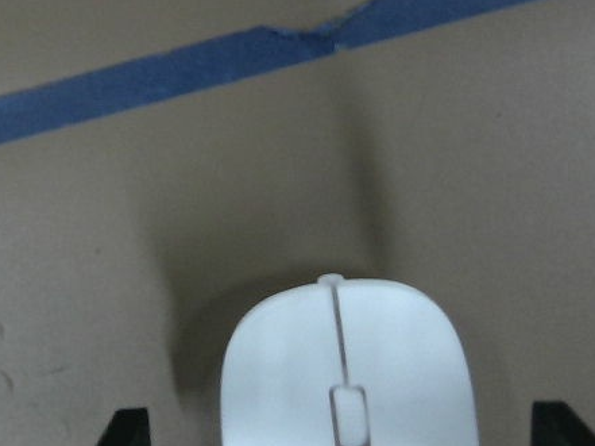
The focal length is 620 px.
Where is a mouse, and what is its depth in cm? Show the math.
Pixel: (348, 411)
Edges: (220, 395), (472, 395)
Size in pixels = 472 - 220 = 252 px
True size ≈ 5.7 cm
Distance = focal length · true size / size in pixels = 620 · 5.7 / 252 = 14.0 cm
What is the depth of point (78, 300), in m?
0.151
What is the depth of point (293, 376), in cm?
13.8
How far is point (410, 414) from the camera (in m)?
0.139
